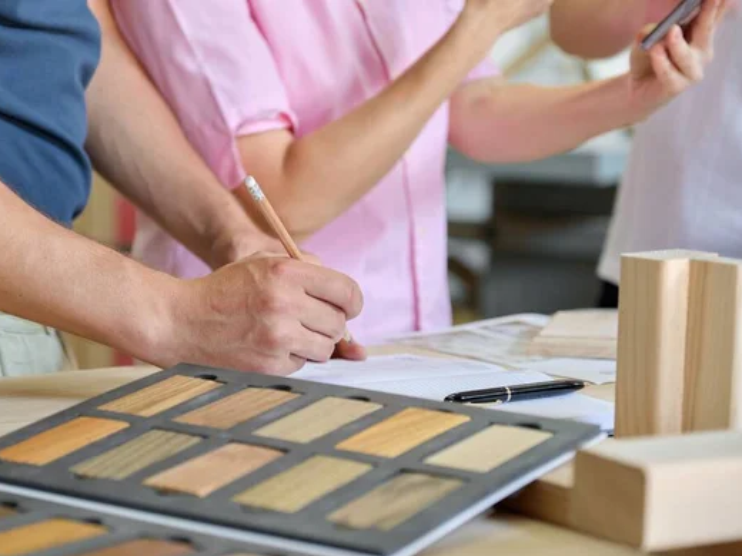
Determine whether the wooden block at pixel <652, 342> is narrower than 0.1 m. -> yes
Longest visible extent of the black ballpoint pen, in meters? Number only. -> 0.12
Guess how far the white paper document at pixel <391, 369> is from the lens. (in meters) Number only. -> 1.78
Give me the longest visible dimension of the wooden block at pixel <652, 342>. (in meters) Number only. -> 0.14
Please tell me the depth of the wooden block at pixel <652, 342> as seen from the camera. (in meters) Number only. -> 1.38
